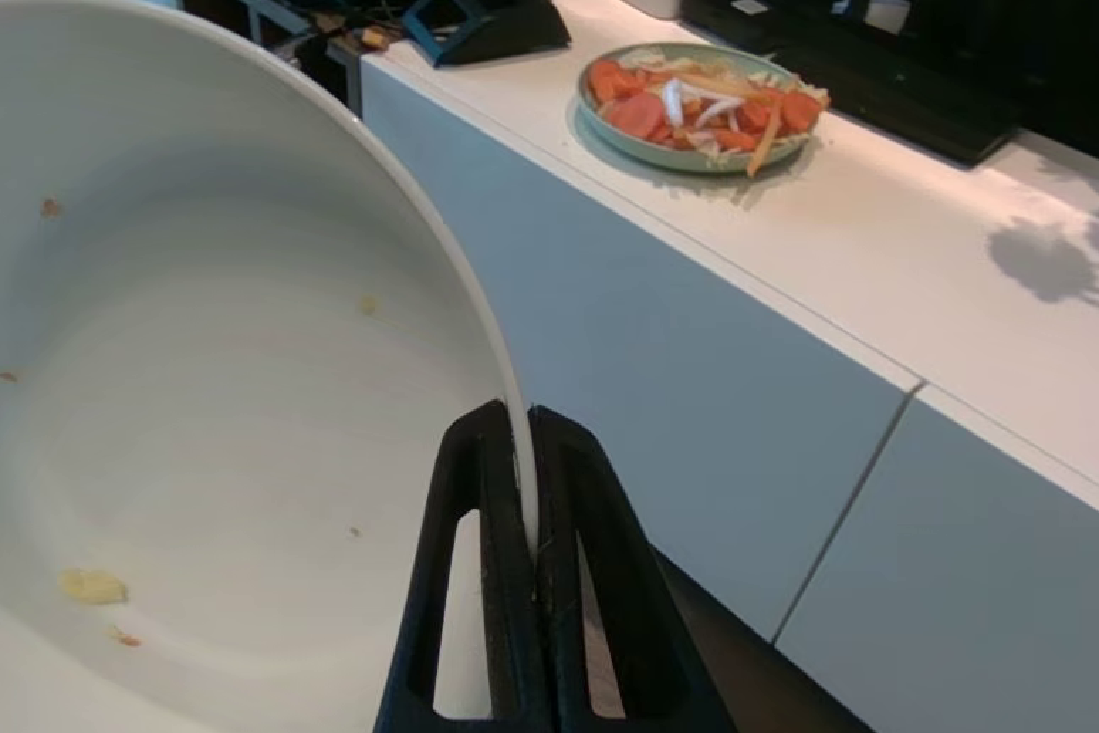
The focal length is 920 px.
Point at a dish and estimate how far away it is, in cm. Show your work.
Pixel: (704, 110)
Edge pixels: (579, 89), (813, 128)
Size in the image = √((813 - 579)² + (128 - 89)²) = 237 px
Real size ≈ 18.7 cm
Distance = focal length × real size / size in the image = 920 × 18.7 / 237 = 72.6 cm
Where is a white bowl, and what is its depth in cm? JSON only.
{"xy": [61, 198], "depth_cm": 15.0}
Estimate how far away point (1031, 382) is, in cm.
56.9
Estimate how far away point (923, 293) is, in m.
0.626
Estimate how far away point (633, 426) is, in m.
0.791
